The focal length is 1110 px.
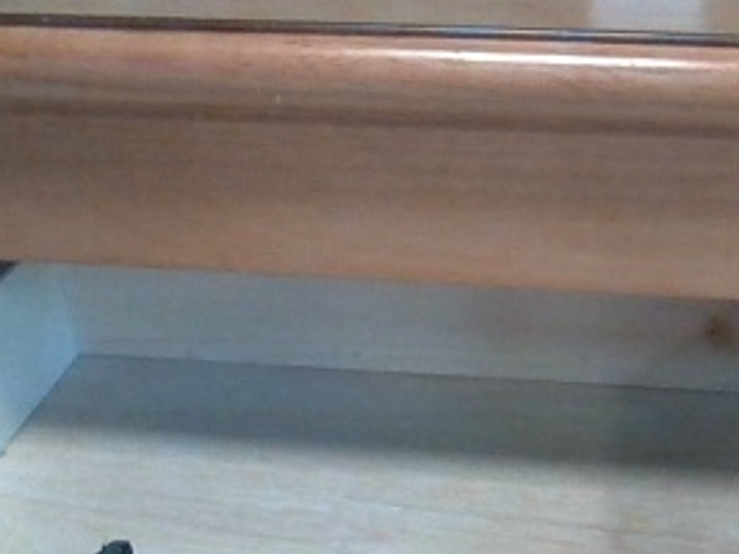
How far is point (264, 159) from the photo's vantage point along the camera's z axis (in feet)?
1.242

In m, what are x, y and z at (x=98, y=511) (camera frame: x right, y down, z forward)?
(-0.111, 0.097, 0.466)

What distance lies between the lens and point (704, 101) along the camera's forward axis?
32.7cm

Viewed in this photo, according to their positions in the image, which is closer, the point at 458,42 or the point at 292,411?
the point at 458,42

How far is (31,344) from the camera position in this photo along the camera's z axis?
1.738ft

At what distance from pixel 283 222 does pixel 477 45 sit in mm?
96

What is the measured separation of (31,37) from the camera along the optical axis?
1.212 feet

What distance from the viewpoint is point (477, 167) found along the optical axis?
1.195 ft

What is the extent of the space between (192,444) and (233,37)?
8.42 inches

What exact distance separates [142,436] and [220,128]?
18.9cm

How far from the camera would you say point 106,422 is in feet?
1.717

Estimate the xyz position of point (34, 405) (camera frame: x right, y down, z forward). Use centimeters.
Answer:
(-15.6, 6.1, 53.5)

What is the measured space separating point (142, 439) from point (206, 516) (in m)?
0.067

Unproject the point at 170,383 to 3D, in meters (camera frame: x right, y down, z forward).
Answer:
(-0.096, 0.053, 0.549)

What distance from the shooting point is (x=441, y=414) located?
1.674ft

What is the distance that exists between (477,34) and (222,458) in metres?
0.235

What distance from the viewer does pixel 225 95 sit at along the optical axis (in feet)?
1.178

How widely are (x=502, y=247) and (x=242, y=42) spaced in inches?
4.27

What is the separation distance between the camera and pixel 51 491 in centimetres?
47.9

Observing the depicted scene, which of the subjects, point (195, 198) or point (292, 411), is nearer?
point (195, 198)
